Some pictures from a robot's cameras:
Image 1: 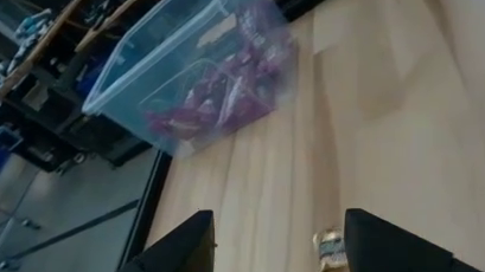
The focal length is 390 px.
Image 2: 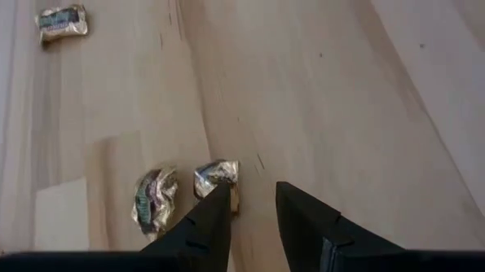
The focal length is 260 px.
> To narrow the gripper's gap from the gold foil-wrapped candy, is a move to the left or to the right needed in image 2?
left
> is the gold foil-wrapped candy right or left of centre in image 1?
right
